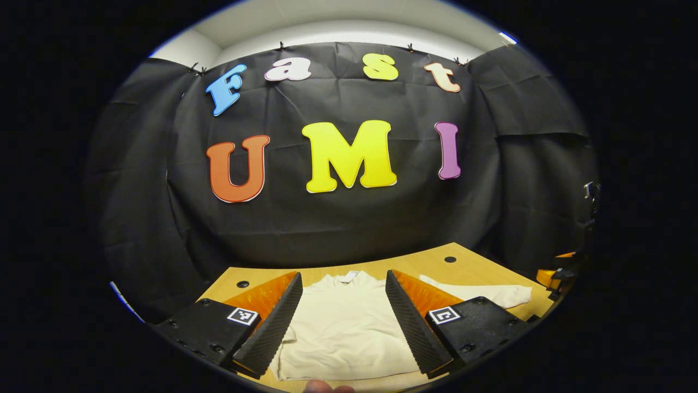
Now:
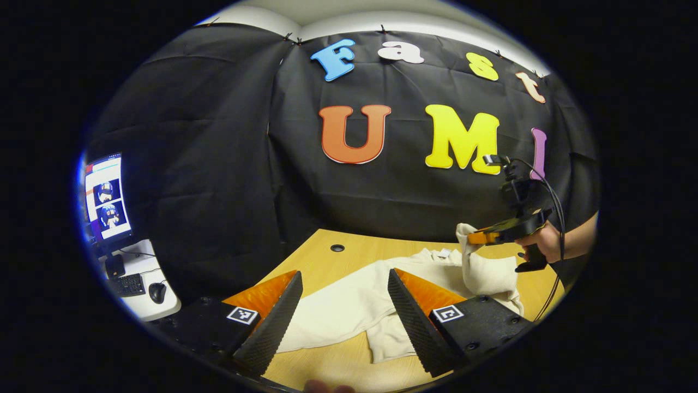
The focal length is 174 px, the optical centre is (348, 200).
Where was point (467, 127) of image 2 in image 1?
[349, 142]
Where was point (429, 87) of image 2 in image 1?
[309, 104]
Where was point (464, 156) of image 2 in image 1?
[349, 174]
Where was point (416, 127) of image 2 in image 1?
[295, 153]
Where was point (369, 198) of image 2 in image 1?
[261, 233]
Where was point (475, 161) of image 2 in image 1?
[364, 176]
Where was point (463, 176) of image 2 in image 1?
[353, 195]
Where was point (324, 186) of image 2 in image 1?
[220, 227]
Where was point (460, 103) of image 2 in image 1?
[343, 115]
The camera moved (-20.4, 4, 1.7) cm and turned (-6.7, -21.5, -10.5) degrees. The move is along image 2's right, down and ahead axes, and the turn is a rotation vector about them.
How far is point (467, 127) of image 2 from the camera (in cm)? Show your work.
Same point in image 1: (349, 142)
Lens distortion: too large to triangulate
Depth by eye ≈ 55.2 cm
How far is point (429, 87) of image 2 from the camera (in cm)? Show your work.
Same point in image 1: (309, 104)
Lens distortion: too large to triangulate
Depth by eye ≈ 55.5 cm
